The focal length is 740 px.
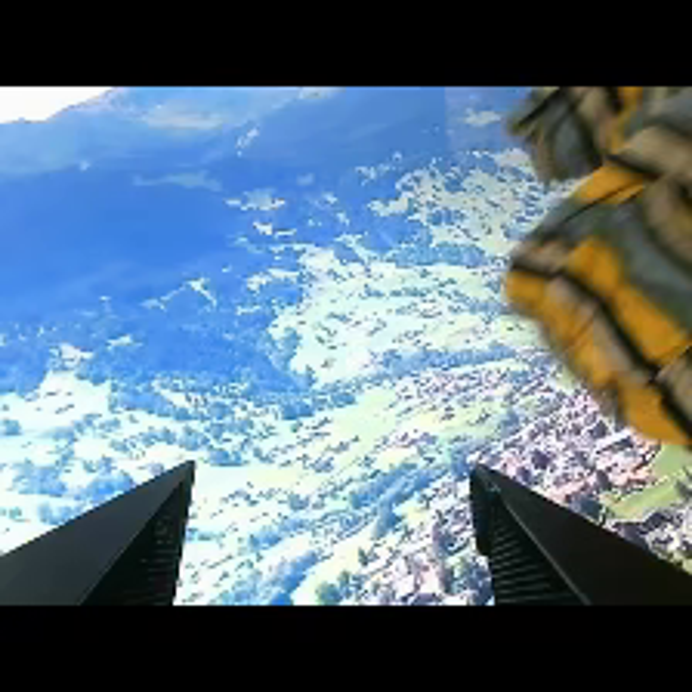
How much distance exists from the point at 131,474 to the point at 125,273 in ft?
0.55

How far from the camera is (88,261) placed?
23.45 inches

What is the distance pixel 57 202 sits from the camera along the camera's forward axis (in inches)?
24.22

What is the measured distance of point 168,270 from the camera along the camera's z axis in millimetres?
603

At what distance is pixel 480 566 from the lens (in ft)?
1.72

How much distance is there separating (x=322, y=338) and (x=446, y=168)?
22.4 centimetres

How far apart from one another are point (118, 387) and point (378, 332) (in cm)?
20.9

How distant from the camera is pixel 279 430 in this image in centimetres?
55.4

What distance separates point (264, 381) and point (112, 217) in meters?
0.19

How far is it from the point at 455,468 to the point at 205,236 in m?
0.28

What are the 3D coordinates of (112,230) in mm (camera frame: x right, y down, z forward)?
(-173, -106, 612)

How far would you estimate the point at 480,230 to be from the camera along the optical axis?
0.67 meters

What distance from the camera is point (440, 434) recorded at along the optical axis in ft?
1.88

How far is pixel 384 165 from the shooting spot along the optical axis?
68.7cm

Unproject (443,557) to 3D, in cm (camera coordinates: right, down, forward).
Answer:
(8.5, 14.1, 52.5)

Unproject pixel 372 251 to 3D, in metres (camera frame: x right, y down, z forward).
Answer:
(0.043, -0.093, 0.642)

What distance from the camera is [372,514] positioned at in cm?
53.4

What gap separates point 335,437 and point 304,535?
0.08 meters
